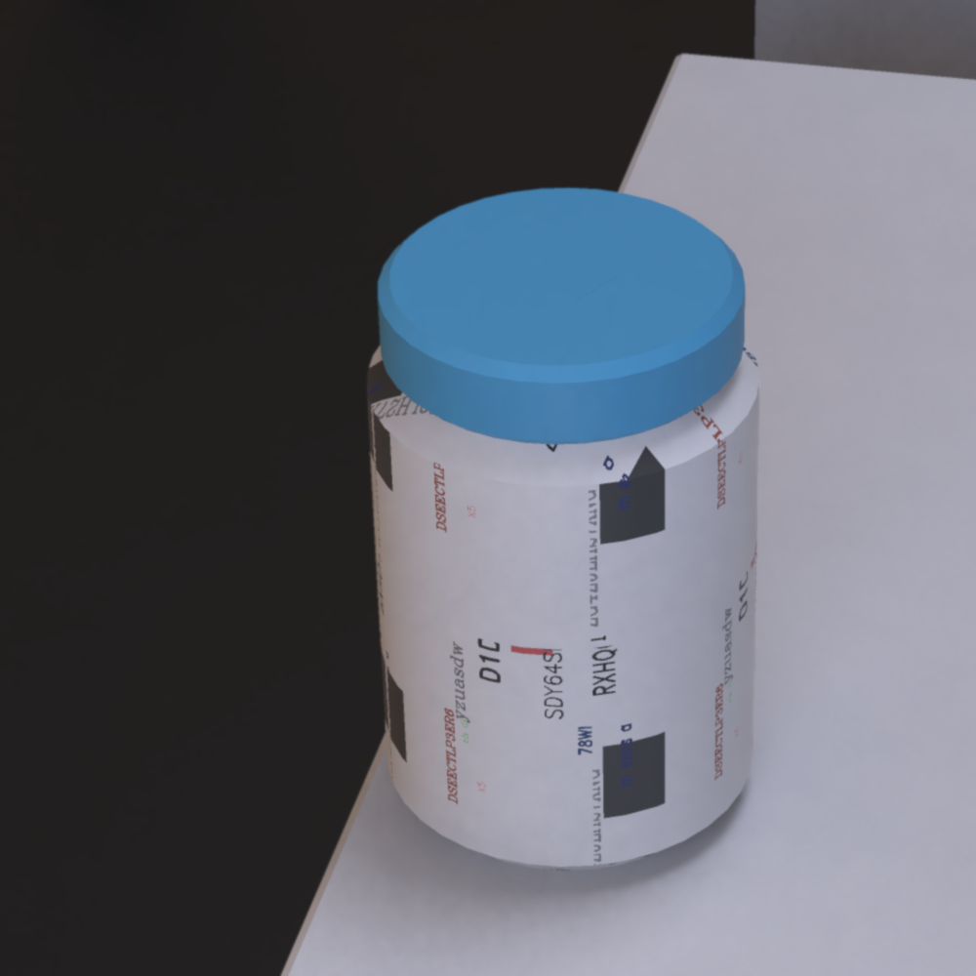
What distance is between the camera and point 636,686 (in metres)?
0.608

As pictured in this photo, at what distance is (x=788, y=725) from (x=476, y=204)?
11.9cm

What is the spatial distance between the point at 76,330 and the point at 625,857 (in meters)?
1.763

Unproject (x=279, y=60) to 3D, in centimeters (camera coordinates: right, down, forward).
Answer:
(-15.2, -31.3, 266.2)

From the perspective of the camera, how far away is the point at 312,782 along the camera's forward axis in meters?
1.968

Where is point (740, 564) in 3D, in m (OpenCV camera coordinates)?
(0.043, 0.013, 0.614)

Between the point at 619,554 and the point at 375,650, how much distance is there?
1478 millimetres

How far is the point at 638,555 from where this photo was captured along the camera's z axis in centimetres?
59.3

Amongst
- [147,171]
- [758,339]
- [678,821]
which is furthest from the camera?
[147,171]

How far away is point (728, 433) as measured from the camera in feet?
1.949

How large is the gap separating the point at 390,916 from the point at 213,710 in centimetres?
140.4

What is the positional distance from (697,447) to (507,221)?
5.5cm

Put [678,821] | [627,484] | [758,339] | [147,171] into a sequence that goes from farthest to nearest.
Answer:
[147,171], [758,339], [678,821], [627,484]

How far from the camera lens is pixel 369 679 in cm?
204.2

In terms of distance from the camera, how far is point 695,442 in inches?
23.22

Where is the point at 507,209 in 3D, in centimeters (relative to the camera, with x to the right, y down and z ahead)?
(0.3, -4.7, 61.7)

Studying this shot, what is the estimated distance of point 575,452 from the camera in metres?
0.584

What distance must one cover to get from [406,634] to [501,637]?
0.074ft

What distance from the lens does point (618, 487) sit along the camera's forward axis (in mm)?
584

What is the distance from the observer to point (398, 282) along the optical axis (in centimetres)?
59.8

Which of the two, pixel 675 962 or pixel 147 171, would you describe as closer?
pixel 675 962
